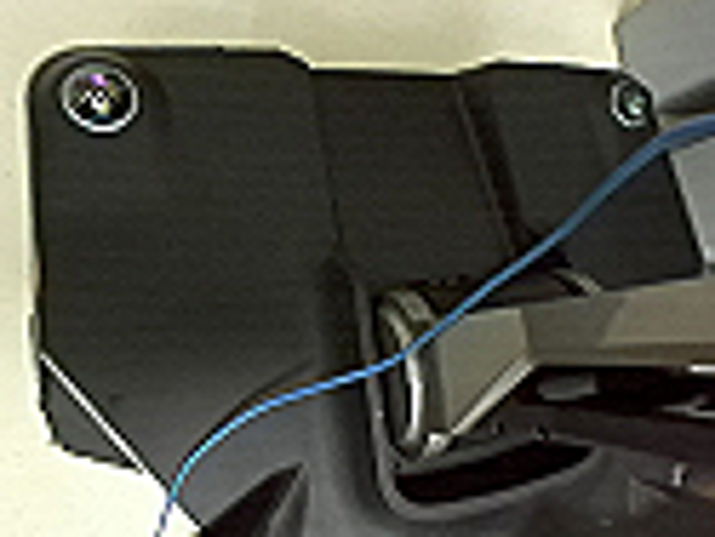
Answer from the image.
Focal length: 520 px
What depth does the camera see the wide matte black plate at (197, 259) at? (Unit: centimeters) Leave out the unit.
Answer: 40.7
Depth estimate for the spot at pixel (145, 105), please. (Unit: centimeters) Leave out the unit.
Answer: 42.4
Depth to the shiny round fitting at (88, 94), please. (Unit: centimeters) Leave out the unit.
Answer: 40.3
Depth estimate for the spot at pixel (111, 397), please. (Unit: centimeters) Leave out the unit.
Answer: 37.1
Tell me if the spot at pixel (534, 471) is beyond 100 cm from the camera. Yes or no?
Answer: no
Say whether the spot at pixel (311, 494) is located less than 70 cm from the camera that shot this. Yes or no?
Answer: yes
